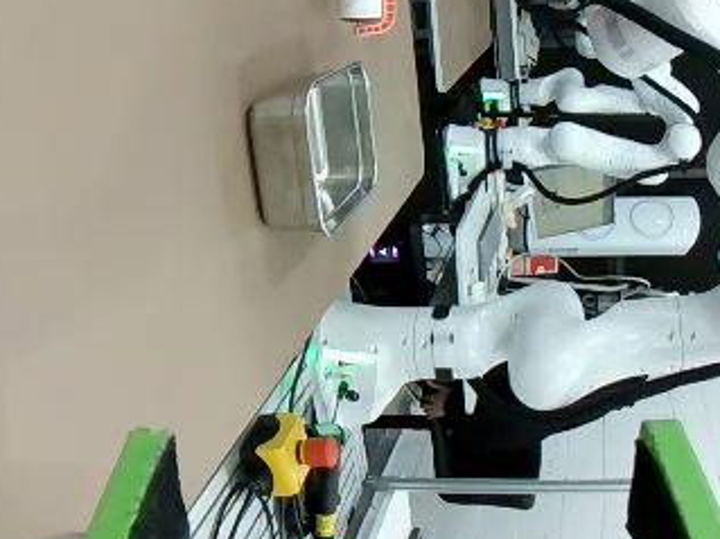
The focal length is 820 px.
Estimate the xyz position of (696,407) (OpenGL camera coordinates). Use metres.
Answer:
(1.617, -0.684, -3.712)

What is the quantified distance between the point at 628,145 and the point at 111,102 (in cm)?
202.6

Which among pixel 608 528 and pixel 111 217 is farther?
pixel 608 528

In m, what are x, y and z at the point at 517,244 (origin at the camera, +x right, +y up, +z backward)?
(0.669, 0.102, -3.437)

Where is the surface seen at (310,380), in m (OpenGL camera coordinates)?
(-0.071, -0.159, -1.168)

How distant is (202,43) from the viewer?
1.843 ft

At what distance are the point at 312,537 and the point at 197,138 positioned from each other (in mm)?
731

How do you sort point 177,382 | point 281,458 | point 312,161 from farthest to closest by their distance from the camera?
point 281,458
point 312,161
point 177,382

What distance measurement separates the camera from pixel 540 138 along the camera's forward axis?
219.0 centimetres

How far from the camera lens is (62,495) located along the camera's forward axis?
40.3cm

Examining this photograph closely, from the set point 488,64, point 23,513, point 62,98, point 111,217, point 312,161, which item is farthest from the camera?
point 488,64

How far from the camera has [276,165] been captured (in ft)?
2.085

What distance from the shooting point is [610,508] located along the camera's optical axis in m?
3.192

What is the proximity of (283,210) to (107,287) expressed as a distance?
0.222 metres

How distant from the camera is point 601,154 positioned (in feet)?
7.249

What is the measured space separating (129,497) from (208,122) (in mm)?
476

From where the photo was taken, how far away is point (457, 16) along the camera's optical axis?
2294 mm

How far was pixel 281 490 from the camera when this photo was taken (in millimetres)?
966

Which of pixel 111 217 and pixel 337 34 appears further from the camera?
pixel 337 34

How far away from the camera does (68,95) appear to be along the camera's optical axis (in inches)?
16.31

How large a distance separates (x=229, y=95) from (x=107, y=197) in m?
0.187

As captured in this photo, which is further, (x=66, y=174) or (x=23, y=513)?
(x=66, y=174)

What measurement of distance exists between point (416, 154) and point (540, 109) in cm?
176.4
